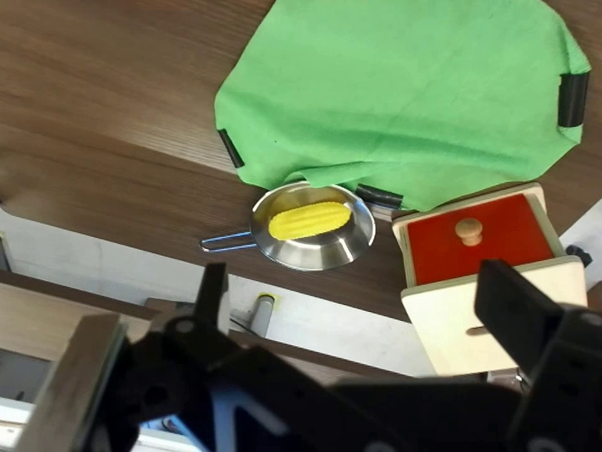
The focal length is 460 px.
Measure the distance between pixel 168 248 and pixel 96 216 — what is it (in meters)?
0.098

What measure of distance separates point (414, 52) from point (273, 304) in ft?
5.259

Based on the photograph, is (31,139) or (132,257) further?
(132,257)

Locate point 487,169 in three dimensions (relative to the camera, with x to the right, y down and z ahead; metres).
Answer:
(0.180, -0.055, 0.457)

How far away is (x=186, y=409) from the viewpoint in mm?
107

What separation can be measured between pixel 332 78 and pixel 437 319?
0.257 metres

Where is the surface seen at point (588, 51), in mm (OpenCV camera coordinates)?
(231, -140, 384)

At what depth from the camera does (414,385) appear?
0.097 m

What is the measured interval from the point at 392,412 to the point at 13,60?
0.496 m

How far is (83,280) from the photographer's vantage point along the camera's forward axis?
6.139ft

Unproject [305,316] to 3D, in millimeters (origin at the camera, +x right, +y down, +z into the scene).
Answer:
(18, 387, 1980)

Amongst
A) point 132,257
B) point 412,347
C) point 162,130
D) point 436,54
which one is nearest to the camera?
point 436,54

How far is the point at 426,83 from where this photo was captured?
411mm

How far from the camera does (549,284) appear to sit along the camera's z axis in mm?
420

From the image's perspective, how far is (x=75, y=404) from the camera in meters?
0.083

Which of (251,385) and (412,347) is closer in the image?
(251,385)

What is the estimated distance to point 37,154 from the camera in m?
0.508

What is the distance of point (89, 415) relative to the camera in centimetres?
8.1

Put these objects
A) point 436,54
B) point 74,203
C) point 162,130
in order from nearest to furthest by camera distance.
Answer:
point 436,54 → point 162,130 → point 74,203

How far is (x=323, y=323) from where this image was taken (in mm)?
2002

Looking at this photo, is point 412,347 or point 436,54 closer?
point 436,54

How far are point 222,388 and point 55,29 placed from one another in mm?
434

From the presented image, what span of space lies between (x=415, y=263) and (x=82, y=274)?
5.600 ft
